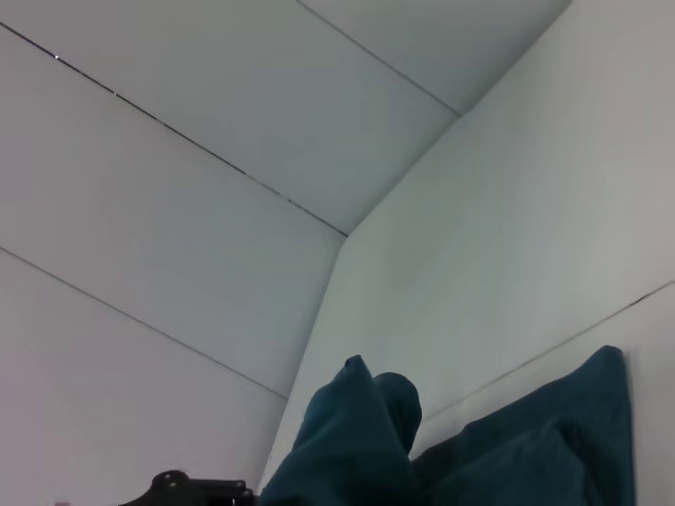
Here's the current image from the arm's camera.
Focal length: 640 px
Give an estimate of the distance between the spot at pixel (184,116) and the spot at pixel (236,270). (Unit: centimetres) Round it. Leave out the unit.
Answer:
30
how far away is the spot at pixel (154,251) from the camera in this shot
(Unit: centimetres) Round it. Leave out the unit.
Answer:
111
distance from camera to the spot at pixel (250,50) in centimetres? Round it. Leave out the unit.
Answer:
106
